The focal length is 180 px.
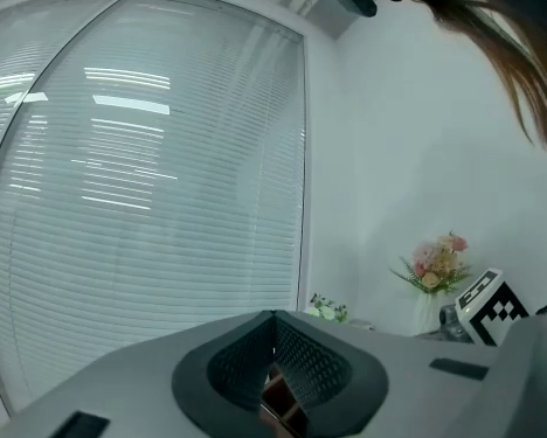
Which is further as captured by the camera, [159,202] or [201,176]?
[201,176]

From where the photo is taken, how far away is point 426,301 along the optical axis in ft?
1.11

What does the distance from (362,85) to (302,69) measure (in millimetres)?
338

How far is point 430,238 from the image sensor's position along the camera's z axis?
0.44m

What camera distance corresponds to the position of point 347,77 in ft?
2.88

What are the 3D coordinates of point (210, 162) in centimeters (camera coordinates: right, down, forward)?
(-18.5, -16.8, 49.7)

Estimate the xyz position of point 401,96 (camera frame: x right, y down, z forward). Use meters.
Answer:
(0.547, -0.535, 0.576)

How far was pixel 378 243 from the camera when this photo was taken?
61.7cm

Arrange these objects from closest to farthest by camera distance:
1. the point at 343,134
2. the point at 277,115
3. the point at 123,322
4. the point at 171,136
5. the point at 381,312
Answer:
the point at 123,322 < the point at 171,136 < the point at 381,312 < the point at 277,115 < the point at 343,134

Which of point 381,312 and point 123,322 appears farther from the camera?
point 381,312

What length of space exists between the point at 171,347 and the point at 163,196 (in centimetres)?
45.9

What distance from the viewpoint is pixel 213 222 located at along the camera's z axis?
1.571 feet

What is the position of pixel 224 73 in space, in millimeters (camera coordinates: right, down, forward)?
(-184, -562, 557)

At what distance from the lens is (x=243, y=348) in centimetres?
7.1

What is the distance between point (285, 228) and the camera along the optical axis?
0.58m

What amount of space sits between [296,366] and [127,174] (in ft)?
1.78

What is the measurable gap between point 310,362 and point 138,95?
721mm

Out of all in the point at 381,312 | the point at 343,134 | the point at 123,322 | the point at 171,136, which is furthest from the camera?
the point at 343,134

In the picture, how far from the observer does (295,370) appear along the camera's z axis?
3.00 inches

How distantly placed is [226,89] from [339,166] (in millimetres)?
535

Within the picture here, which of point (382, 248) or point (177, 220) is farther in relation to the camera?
point (382, 248)

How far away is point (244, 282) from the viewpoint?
49.4cm

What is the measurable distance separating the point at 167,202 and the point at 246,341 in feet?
1.50
